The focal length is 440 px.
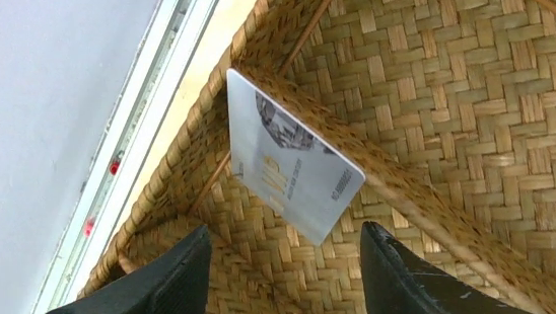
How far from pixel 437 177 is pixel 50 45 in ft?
0.615

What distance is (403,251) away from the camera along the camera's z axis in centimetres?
11.3

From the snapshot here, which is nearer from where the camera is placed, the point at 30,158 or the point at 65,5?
the point at 65,5

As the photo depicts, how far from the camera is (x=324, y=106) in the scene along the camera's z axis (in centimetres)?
19.2

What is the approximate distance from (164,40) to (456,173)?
7.08 inches

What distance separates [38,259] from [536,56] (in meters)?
0.323

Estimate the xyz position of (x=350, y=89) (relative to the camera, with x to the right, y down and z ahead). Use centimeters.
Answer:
(3.1, -2.9, 19.1)

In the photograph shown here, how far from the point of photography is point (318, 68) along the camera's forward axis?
0.639ft

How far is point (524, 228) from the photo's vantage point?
6.73 inches

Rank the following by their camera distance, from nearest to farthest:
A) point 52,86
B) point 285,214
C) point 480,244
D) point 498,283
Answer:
point 498,283 → point 480,244 → point 285,214 → point 52,86

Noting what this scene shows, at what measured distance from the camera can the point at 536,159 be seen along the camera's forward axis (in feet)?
0.549

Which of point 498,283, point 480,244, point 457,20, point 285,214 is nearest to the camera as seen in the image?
point 498,283

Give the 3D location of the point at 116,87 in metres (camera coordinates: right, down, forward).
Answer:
(-0.101, -0.043, 0.277)

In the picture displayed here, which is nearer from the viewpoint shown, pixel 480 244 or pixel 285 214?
pixel 480 244

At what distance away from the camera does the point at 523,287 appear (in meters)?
0.130

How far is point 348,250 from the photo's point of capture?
197 mm

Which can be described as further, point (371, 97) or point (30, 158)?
point (30, 158)

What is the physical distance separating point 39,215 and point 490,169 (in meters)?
0.264

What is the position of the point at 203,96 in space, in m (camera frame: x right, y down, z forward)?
(-0.025, -0.020, 0.148)

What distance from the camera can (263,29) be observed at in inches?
6.07

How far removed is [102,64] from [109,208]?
0.335 feet

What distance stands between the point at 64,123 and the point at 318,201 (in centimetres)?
16.8

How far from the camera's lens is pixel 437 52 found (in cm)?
17.6
